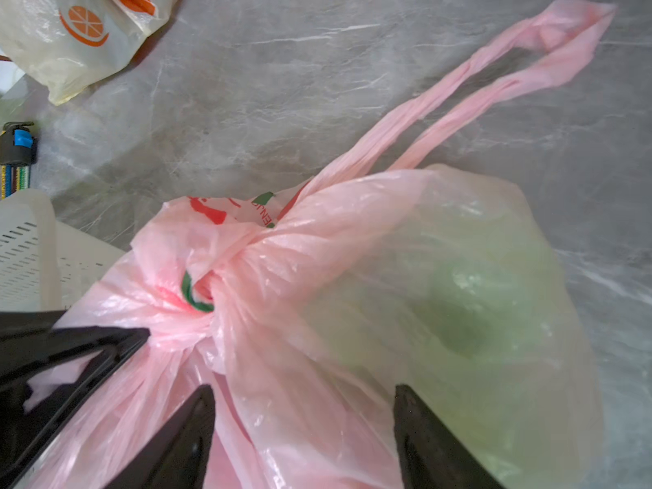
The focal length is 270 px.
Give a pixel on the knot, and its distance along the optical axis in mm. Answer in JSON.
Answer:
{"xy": [208, 292], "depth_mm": 104}

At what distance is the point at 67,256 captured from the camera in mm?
172

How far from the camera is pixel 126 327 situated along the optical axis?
0.102 metres

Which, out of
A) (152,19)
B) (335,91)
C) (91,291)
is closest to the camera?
(91,291)

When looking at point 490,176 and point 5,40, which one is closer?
point 490,176

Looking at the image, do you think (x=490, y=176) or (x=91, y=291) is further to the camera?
(x=490, y=176)

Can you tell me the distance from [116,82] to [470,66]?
0.390 metres

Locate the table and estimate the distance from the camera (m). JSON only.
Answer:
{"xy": [294, 84], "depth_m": 0.240}

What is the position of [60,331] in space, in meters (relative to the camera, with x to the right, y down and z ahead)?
(-0.098, 0.030, 0.092)

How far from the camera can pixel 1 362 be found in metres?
0.079

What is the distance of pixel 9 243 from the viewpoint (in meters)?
0.178

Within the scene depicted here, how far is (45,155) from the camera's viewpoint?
35.4cm

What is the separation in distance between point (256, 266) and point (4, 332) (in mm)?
89

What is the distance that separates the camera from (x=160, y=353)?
4.48 inches

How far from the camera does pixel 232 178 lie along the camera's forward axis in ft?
0.814

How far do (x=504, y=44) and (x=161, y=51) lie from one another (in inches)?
13.27

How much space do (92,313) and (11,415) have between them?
5.2cm

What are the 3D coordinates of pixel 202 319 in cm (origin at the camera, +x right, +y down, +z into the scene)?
(-4.9, 2.8, 10.5)

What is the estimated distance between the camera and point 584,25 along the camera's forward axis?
0.180 m

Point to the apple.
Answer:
(462, 313)
